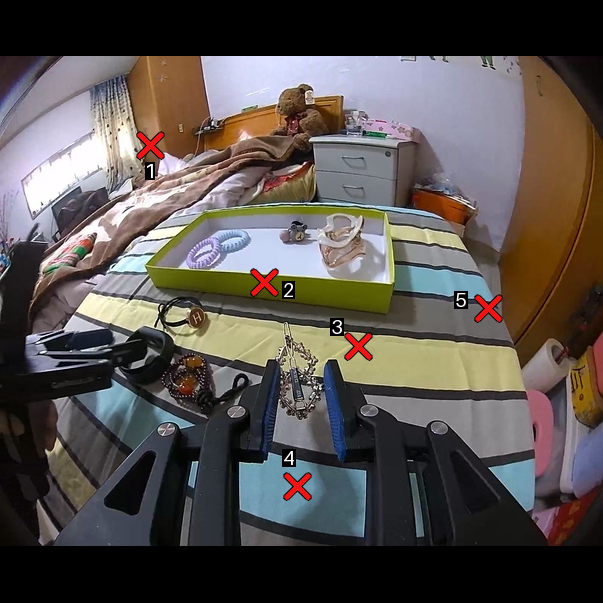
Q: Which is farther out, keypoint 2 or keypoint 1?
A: keypoint 1
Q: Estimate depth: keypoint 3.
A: about 17.1 cm
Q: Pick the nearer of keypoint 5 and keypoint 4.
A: keypoint 4
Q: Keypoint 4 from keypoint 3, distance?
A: about 10.9 cm
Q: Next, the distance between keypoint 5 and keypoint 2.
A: about 22.5 cm
